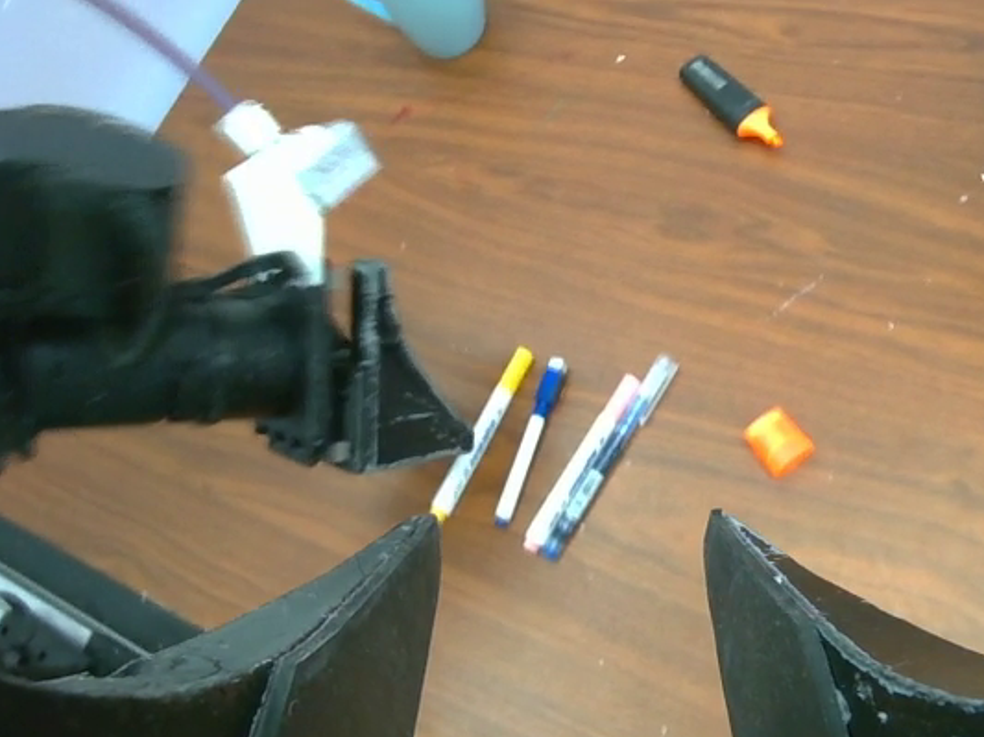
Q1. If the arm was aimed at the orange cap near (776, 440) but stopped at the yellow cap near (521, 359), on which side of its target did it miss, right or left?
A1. left

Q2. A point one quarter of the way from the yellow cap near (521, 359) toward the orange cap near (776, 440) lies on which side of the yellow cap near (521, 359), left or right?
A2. right

